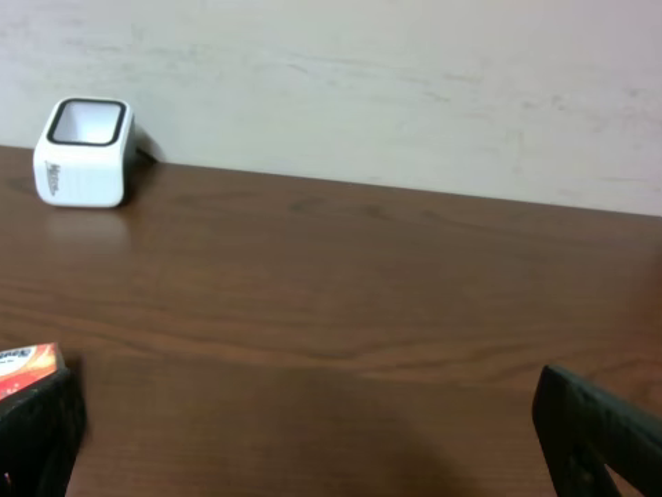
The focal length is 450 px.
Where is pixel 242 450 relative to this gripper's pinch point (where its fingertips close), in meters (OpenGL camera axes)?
(-0.046, -0.084, -0.165)

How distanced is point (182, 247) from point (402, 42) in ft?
1.14

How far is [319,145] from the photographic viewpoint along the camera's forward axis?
593 millimetres

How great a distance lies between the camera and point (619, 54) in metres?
0.55

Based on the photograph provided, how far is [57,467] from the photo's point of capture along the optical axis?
3.18 inches

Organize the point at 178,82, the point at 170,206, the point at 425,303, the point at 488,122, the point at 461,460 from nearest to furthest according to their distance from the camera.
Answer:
the point at 461,460
the point at 425,303
the point at 170,206
the point at 178,82
the point at 488,122

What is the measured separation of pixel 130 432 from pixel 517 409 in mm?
256

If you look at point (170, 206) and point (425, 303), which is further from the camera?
point (170, 206)

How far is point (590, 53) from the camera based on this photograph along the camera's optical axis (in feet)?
1.80

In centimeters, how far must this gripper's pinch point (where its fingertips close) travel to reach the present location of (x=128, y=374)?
24.2

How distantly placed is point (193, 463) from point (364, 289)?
21.7 centimetres

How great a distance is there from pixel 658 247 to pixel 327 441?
52.7cm

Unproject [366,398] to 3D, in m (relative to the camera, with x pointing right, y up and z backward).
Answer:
(0.024, -0.102, -0.307)

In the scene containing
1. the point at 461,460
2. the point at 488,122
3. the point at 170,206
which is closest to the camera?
the point at 461,460

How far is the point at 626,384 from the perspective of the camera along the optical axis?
1.173 feet

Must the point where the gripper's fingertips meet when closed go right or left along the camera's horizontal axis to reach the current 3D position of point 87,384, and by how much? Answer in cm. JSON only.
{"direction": "left", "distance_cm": 15.2}

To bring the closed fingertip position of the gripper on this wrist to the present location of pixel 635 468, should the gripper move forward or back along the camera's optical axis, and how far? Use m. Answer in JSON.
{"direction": "back", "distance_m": 0.023}

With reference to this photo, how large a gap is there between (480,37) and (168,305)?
0.46 meters

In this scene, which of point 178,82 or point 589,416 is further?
point 178,82

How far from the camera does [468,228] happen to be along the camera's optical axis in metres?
0.55

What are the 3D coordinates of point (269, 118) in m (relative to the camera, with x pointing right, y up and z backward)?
(-0.079, 0.167, -0.570)

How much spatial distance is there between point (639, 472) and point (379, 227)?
1.506 ft

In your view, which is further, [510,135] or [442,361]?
[510,135]

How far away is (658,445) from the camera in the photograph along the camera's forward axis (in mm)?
67

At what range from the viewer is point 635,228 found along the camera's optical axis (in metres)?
0.62

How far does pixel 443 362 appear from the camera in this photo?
34.8 centimetres

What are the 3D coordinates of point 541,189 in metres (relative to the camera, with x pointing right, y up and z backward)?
(0.292, 0.082, -0.639)
